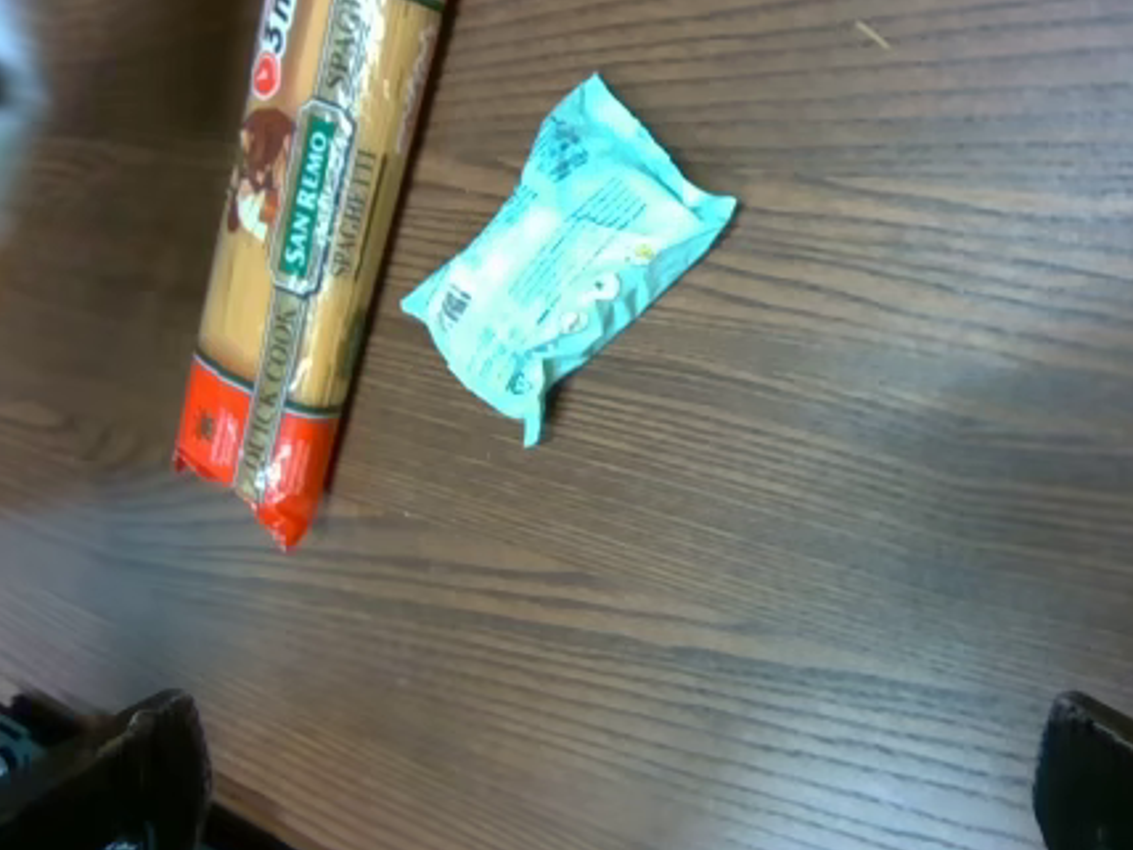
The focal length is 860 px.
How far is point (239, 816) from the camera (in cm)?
48.5
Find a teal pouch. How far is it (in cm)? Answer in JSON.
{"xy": [604, 226], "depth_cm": 30.4}
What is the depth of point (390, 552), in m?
0.408
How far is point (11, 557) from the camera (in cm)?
56.4
